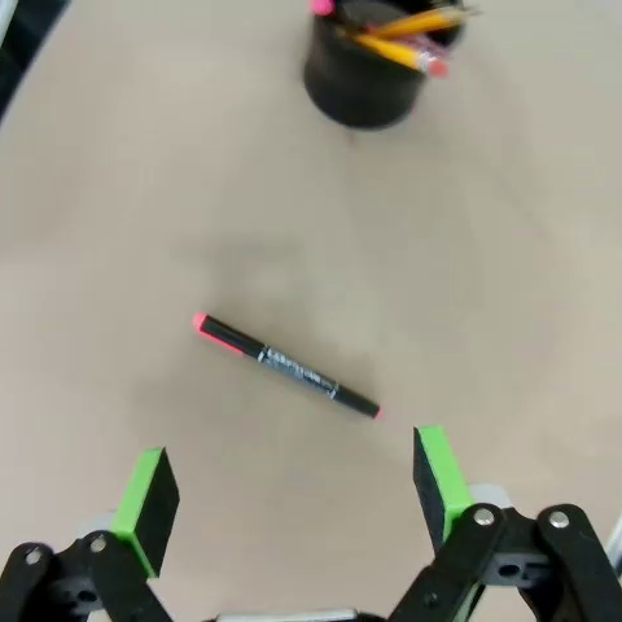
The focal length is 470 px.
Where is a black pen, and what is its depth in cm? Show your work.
Location: (213, 329)
Endpoints: (194, 319), (380, 414)
Size in pixels = sqrt((380 - 194)^2 + (414 - 319)^2) = 209 px
True size: about 13.6 cm
Distance from the camera = focal length * true size / size in pixels = 470 * 13.6 / 209 = 30.6 cm
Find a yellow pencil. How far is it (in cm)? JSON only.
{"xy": [441, 18], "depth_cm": 19.5}
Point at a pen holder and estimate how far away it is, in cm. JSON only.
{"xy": [366, 91], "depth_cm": 24.7}
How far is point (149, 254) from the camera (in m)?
0.304
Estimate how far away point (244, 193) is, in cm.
30.4
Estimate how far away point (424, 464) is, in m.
0.134
